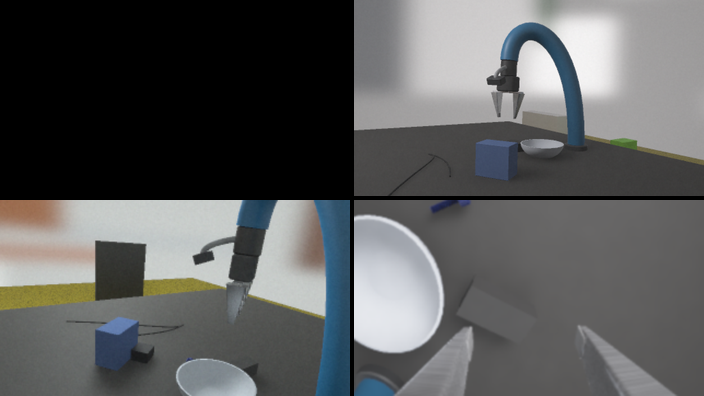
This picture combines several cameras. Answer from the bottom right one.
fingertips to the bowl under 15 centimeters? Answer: No
